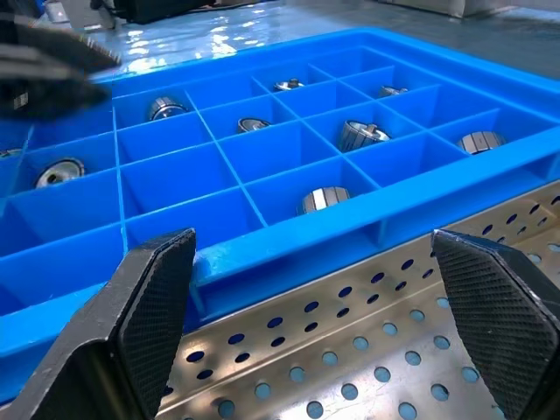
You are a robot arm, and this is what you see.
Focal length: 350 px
Prompt: How far back from the lens is the spot at pixel (357, 211), in centimeters?
Response: 11.9 cm.

Prompt: Of the spot at pixel (445, 94) and the spot at pixel (439, 258), which has the smaller depth?
Response: The spot at pixel (439, 258).

Prompt: How much extra depth does the spot at pixel (60, 241) have over the spot at pixel (217, 318), in centimeters?
Response: 2.5 cm.

Prompt: How far is the spot at pixel (507, 224) from me, looking through this camera, in centimeters?
Response: 15.6 cm.

Prompt: Tell me how far into the scene the spot at pixel (161, 199) sits, measured from the camera. (Unit: centimeters)
Response: 19.8 cm.

Prompt: For the log: distance between the spot at pixel (439, 258) and the spot at pixel (60, 241), in centimeters?
Response: 13.8 cm.

